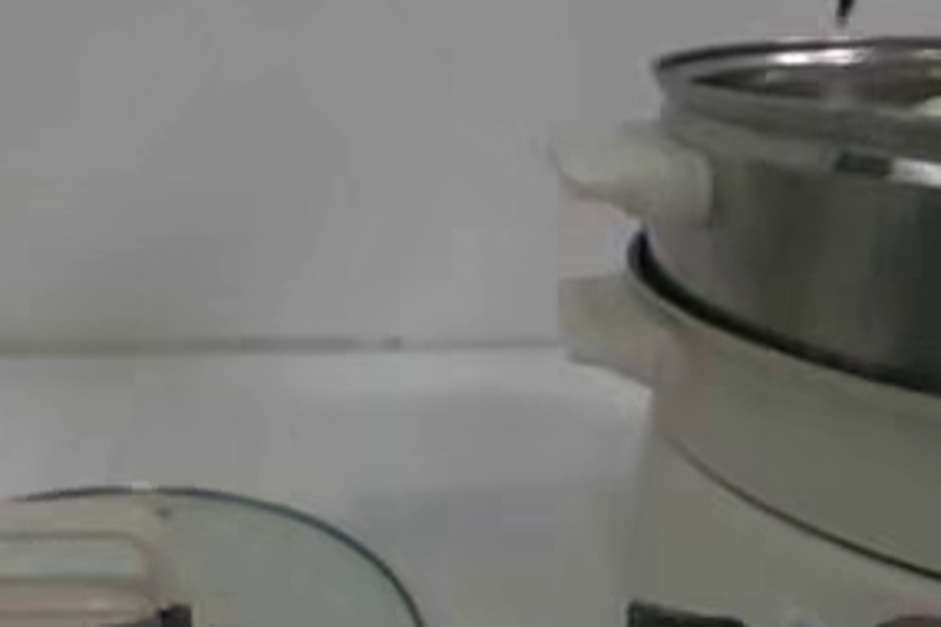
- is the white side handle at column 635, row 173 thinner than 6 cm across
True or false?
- True.
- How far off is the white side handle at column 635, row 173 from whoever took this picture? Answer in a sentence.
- Along the camera's viewing axis, the white side handle at column 635, row 173 is 0.352 m out.
